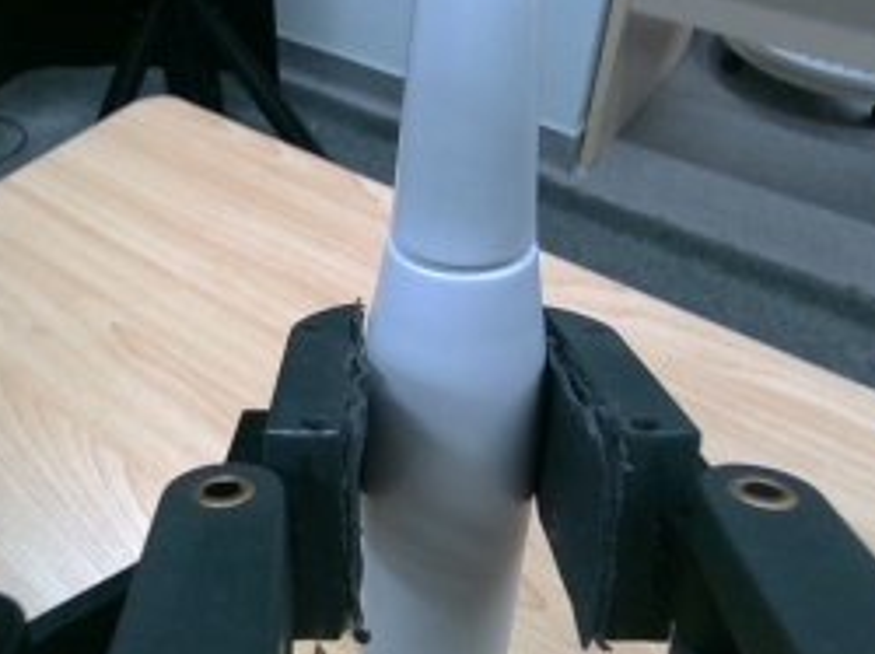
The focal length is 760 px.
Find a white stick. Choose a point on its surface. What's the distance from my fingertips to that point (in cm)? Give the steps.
Where the fingertips would meet: pixel (440, 365), depth ≈ 11.2 cm
White stick: pixel (456, 340), depth ≈ 8.4 cm
Ahead = object depth - fingertip depth = 8.4 - 11.2 = -2.8 cm
Right of the fingertips ≈ 0.0 cm
Down from the fingertips ≈ -0.4 cm
Straight-line distance = √(ahead² + right² + down²) = √((-2.8)² + 0.0² + (-0.4)²) = 2.8 cm
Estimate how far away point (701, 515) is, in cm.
6.9
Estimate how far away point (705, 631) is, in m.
0.070
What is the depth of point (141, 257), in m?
0.439
